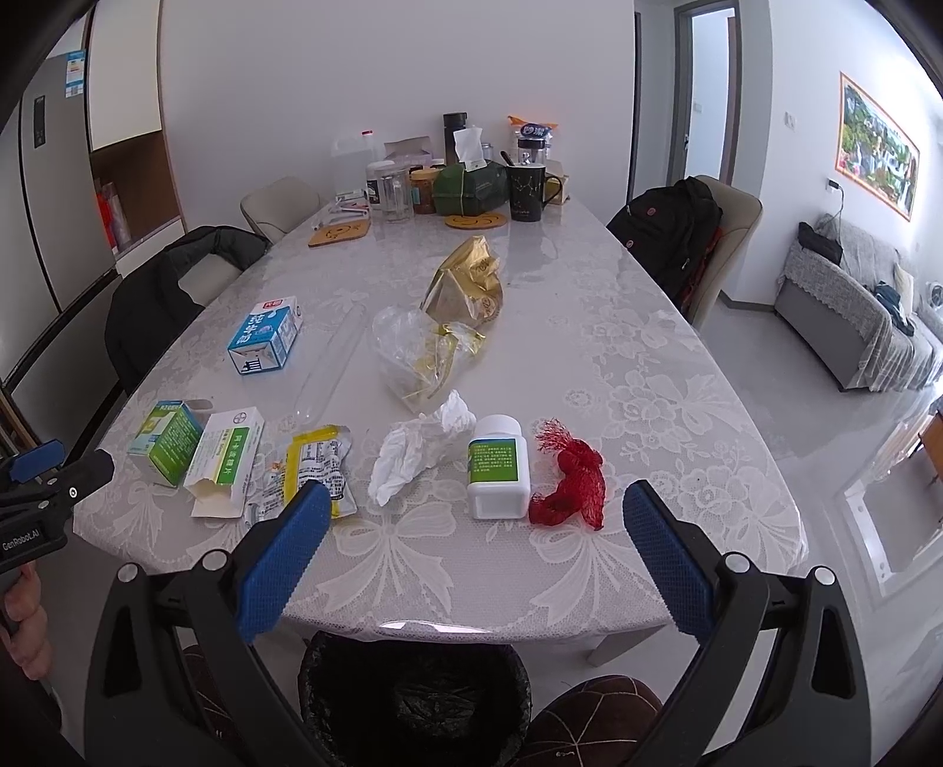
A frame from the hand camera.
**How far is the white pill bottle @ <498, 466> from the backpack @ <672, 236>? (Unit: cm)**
Best guess: 90.0 cm.

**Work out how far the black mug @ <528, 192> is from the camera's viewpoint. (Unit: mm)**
690 mm from the camera.

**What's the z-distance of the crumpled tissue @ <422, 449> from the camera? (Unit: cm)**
Roughly 27.0 cm from the viewpoint.

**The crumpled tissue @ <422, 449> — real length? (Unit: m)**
Around 0.091 m, longest side.

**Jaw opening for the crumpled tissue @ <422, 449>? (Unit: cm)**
That'd be about 4.3 cm.

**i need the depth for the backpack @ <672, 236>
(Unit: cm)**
Maybe 82.1 cm.

